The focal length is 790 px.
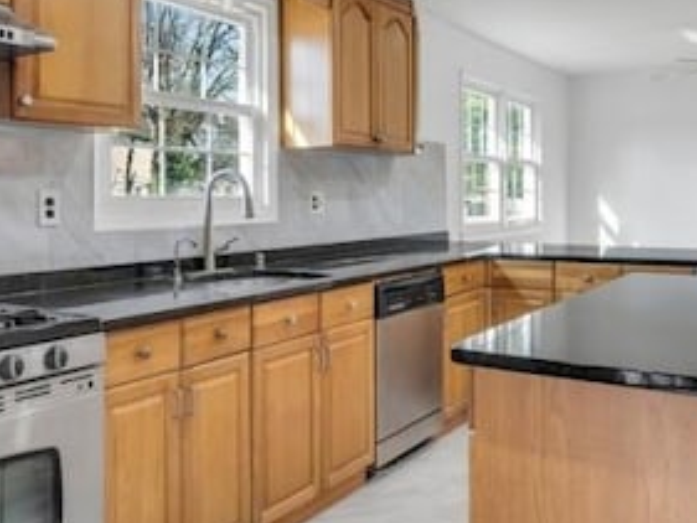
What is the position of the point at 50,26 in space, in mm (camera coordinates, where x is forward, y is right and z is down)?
(2373, -902, -719)

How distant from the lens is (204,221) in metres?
3.27

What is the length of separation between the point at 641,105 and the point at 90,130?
6.00 meters

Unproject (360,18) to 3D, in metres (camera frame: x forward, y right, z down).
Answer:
(3.82, 0.06, -1.21)

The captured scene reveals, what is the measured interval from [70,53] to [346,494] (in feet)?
6.57

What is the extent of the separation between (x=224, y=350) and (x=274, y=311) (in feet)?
0.93

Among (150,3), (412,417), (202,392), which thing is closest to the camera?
(202,392)

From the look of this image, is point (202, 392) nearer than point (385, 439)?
Yes

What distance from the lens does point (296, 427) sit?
2970 millimetres

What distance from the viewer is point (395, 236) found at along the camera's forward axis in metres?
4.75

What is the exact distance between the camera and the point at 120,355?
224 centimetres

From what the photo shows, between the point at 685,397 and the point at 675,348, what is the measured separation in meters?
0.16

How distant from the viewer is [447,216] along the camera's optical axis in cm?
540

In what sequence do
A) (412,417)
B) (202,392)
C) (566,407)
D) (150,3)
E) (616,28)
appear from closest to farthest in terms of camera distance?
(566,407)
(202,392)
(150,3)
(412,417)
(616,28)

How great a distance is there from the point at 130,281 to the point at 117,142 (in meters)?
0.53

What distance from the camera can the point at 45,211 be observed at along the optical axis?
107 inches

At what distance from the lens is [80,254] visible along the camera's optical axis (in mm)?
2847

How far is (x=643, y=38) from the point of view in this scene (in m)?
5.90

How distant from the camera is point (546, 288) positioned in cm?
425

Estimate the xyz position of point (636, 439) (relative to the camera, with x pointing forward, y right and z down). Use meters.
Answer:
(1.49, 0.54, 0.33)

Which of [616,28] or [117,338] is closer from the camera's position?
[117,338]

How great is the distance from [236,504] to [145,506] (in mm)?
416

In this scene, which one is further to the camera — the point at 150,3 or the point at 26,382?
the point at 150,3
